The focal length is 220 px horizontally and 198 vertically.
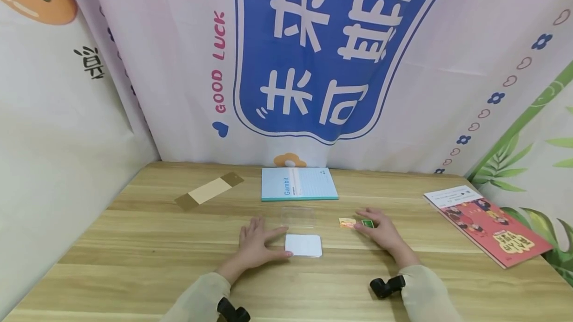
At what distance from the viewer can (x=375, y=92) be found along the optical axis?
0.562 meters

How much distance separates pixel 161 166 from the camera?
67.4 centimetres

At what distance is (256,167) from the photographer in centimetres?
69.2

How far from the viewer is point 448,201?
0.604 metres

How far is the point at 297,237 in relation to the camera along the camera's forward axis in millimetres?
491

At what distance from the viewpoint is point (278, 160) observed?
69.5 cm

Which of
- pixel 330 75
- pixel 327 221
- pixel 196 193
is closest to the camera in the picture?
pixel 330 75

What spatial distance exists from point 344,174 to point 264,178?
24.6 cm

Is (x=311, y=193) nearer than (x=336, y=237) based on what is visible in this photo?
No

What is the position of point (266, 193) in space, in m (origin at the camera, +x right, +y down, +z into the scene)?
(-0.052, 0.098, 0.600)

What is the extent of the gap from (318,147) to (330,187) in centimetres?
13.4

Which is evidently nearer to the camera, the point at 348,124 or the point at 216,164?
the point at 348,124

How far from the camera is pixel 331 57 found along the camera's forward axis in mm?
459

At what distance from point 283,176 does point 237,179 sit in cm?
13.2

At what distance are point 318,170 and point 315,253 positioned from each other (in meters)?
0.296

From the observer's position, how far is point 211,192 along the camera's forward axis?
0.599 m

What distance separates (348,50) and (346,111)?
0.162 meters

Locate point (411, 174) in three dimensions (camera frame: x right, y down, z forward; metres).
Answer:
(0.405, 0.047, 0.719)

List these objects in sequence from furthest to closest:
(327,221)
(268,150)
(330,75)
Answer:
(268,150) → (327,221) → (330,75)

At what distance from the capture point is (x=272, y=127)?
23.77 inches

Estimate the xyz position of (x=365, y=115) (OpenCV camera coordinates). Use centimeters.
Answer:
(21.3, -13.5, 59.9)

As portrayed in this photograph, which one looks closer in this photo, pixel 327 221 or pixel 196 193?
pixel 327 221

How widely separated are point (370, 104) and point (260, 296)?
539mm
